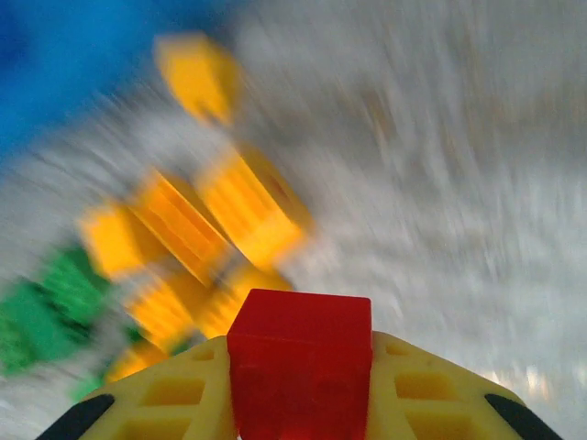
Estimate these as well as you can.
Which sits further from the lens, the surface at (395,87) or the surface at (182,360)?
The surface at (395,87) is farther.
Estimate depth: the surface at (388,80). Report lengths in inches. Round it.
It's about 7 inches away.
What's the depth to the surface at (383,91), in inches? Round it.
That's 7 inches.
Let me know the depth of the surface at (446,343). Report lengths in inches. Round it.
Somewhere near 7 inches.
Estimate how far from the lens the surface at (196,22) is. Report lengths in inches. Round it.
The surface at (196,22) sits about 8 inches away.
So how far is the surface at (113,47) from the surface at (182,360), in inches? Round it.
approx 7 inches
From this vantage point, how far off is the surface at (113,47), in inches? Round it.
Maybe 8 inches.
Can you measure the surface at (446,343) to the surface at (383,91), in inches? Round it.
It comes to 5 inches.
